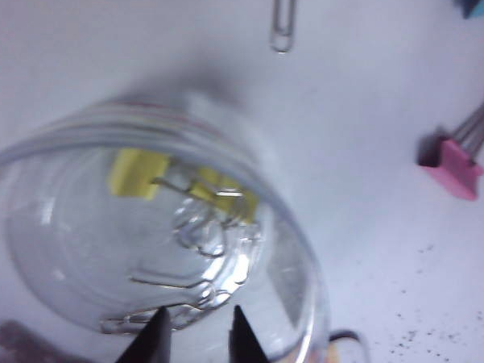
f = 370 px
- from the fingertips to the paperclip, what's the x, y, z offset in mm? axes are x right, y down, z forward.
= (25, -94, 38)
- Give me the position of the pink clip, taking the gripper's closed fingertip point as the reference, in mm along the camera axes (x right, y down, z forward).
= (96, -36, 53)
